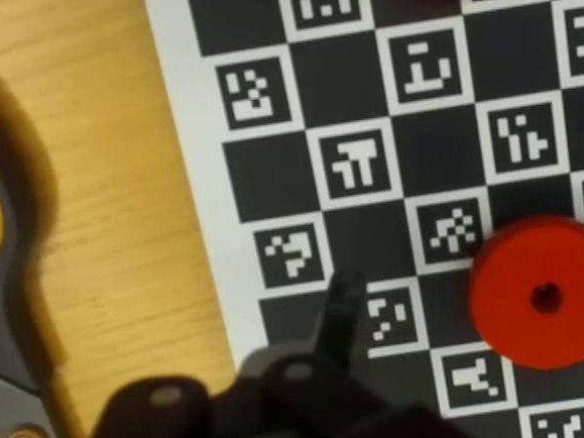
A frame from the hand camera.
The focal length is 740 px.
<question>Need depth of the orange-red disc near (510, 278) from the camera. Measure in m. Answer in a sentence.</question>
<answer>The range from the camera to the orange-red disc near (510, 278) is 0.165 m.</answer>
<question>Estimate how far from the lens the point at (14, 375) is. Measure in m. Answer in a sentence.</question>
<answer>From the viewpoint of this photo, the point at (14, 375) is 0.216 m away.</answer>
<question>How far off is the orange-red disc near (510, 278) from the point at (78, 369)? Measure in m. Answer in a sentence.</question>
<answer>The distance of the point at (78, 369) from the orange-red disc near (510, 278) is about 0.125 m.</answer>
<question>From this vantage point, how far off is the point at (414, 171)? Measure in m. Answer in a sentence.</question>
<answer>The camera sees the point at (414, 171) at a depth of 0.173 m.</answer>
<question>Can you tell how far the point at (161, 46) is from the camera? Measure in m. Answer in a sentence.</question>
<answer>Along the camera's viewing axis, the point at (161, 46) is 0.176 m out.</answer>
